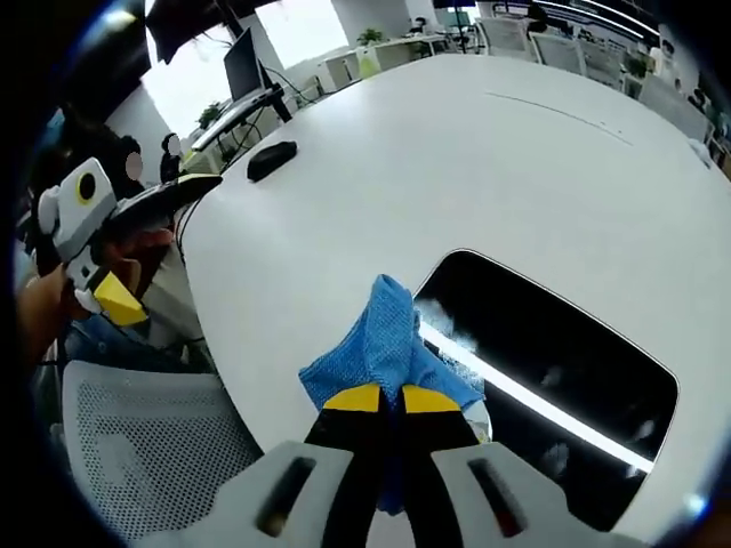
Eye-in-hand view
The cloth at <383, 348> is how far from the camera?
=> 10 cm
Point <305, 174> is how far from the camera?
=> 31 cm
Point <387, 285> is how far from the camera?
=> 11 cm
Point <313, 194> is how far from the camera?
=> 27 cm
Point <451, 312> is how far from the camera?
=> 14 cm
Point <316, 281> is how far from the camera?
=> 19 cm
